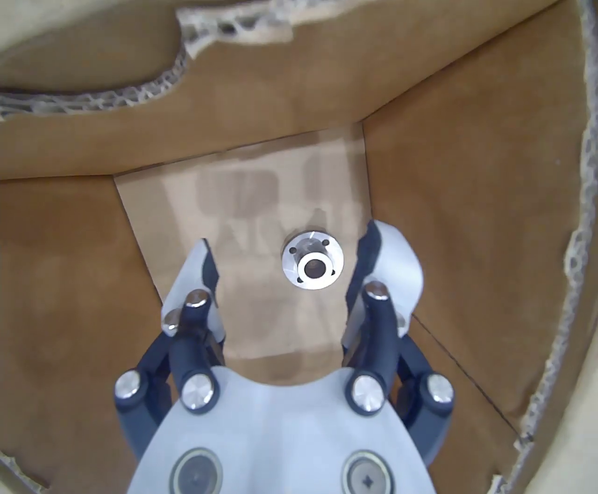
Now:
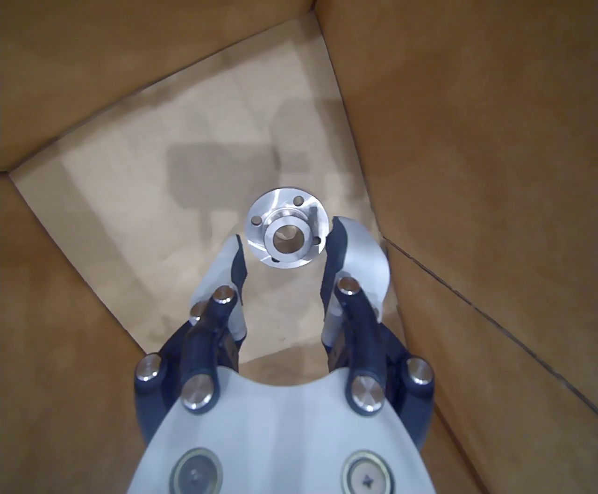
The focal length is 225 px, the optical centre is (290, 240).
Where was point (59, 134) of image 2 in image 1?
[167, 163]
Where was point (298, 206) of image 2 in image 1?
[325, 246]
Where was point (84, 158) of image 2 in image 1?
[180, 183]
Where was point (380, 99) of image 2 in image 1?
[393, 196]
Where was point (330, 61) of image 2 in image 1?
[366, 155]
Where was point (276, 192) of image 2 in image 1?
[311, 233]
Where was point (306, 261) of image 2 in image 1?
[324, 285]
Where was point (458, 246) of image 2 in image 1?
[425, 297]
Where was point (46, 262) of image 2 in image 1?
[127, 249]
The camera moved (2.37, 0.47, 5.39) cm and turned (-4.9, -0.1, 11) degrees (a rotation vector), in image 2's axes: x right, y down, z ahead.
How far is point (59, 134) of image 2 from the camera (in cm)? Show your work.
Same point in image 1: (167, 163)
Lens distortion: too large to triangulate
Depth by eye ~ 12.1 cm
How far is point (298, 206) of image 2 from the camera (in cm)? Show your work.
Same point in image 1: (325, 246)
Lens distortion: small
Corrected for the turn = (325, 246) rotated by (4.9, 0.1, -11) degrees = (324, 220)
Shift in x = 324 - 298 = 26 px
Pixels from centre = 324 - 290 = 34 px
Depth = (focal length * move right - pixels from centre * move ahead) / shift = (225 * 2.37 - 34 * 5.39) / 26 = (533.25 - 183.26) / 26 = 349.99 / 26 = 13.5 cm
